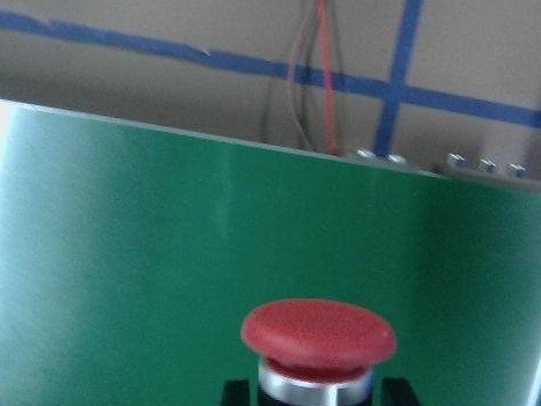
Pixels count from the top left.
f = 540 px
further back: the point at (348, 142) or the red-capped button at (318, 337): The point at (348, 142).
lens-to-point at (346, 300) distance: 24.8 centimeters.
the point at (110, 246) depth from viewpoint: 24.6 centimeters.
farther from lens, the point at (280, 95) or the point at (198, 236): The point at (280, 95).
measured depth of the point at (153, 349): 25.2 centimeters.
